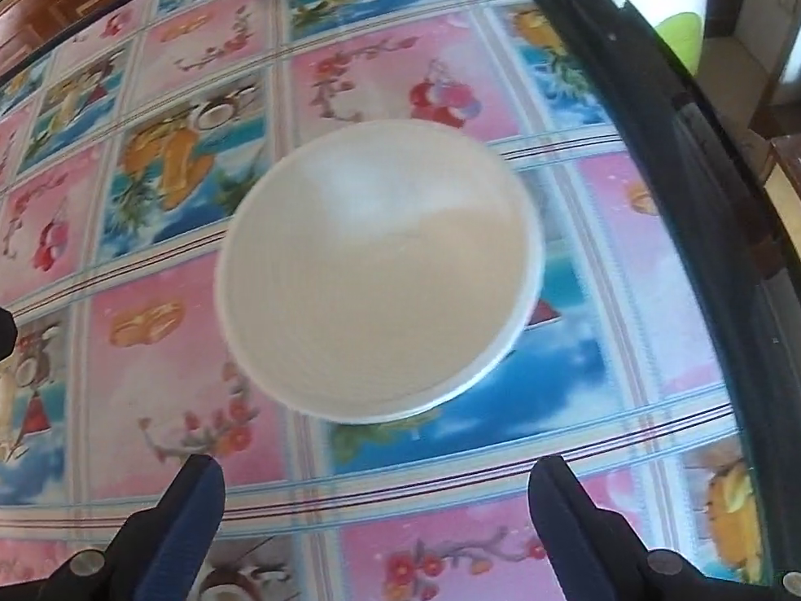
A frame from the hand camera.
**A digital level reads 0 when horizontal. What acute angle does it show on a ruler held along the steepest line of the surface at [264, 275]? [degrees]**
Around 50°

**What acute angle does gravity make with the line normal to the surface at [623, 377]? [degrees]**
Around 0°

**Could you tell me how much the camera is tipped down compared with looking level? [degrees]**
Around 64°

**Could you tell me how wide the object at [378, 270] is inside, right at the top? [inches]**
Around 4.6 inches

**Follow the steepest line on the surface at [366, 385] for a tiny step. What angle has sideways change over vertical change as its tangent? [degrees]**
Around 33°

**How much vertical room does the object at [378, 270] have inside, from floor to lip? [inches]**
Around 1.7 inches

